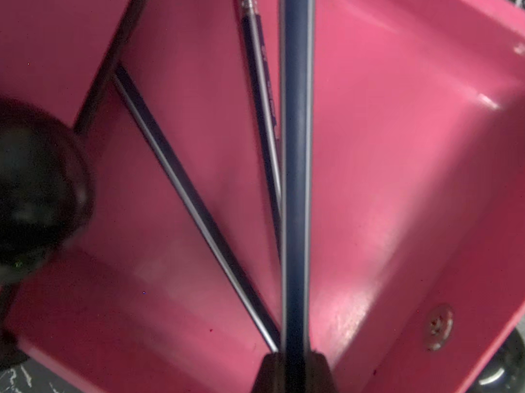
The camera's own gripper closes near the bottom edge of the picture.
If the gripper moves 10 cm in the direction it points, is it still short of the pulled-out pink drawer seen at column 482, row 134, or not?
No.
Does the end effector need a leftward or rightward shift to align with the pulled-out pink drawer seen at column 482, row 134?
Right, no doubt.
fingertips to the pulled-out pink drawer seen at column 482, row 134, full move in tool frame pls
Move 6.6 cm right, 5.2 cm up and 4.9 cm forward.
